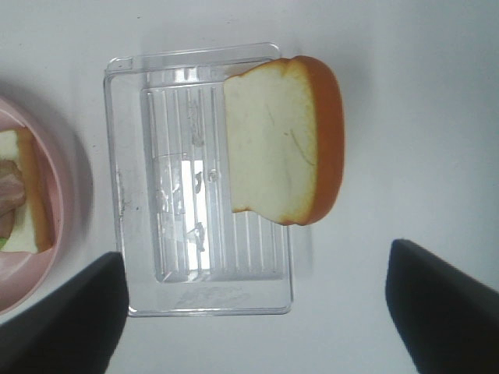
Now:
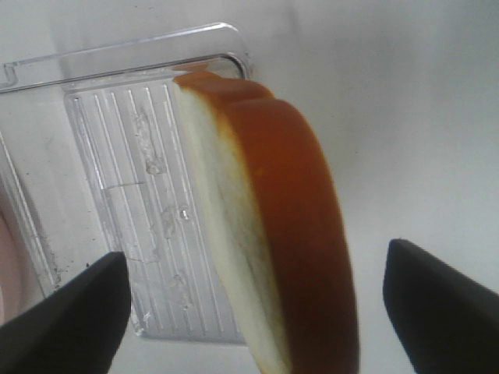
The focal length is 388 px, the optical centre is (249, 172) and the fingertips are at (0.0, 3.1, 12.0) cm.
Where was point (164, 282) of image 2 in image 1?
[186, 230]
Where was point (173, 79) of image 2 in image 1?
[224, 79]
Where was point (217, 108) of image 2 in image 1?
[287, 61]
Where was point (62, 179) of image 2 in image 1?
[124, 150]
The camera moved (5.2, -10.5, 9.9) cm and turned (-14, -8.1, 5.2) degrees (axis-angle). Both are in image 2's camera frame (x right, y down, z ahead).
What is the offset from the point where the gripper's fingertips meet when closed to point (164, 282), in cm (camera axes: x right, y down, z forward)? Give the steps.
Same point in image 1: (186, 230)
Lens distortion: small
With the camera's turn undone = (186, 230) rotated by (14, 8.1, -5.2) degrees = (243, 137)
Shift in y = 137 - 282 = -145 px
Pixels from centre = 137 - 172 = -35 px
Depth = (focal length * move down - pixels from centre * move ahead) / shift = (388 * (-10.5) - (-35) * 9.9) / (-145) = (-4074 - (-346.5)) / (-145) = -3727.5 / (-145) = 25.7 cm
Right of the camera = (x - centre x) * depth / focal length = (164 - 249) * 25.7 / 388 = -5.6 cm
Down from the camera = (y - centre y) * depth / focal length = (282 - 172) * 25.7 / 388 = 7.3 cm
Offset = (right, down, depth) - fingertips = (-5.6, 7.3, 25.7) - (0.0, 3.1, 12.0) = (-5.6, 4.2, 13.7) cm
Between the fingers? no
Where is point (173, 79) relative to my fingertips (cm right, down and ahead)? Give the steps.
Same point in image 1: (224, 79)
Lens distortion: small
With the camera's turn undone = (224, 79) rotated by (14, 8.1, -5.2) degrees = (266, -29)
Shift in y = -29 - 79 = -108 px
Pixels from centre = -29 - 172 = -201 px
Depth = (focal length * move down - pixels from centre * move ahead) / shift = (388 * (-10.5) - (-201) * 9.9) / (-108) = (-4074 - (-1989.9)) / (-108) = -2084.1 / (-108) = 19.3 cm
Right of the camera = (x - centre x) * depth / focal length = (173 - 249) * 19.3 / 388 = -3.8 cm
Down from the camera = (y - centre y) * depth / focal length = (79 - 172) * 19.3 / 388 = -4.6 cm
Offset = (right, down, depth) - fingertips = (-3.8, -4.6, 19.3) - (0.0, 3.1, 12.0) = (-3.8, -7.7, 7.3) cm
Between the fingers? no
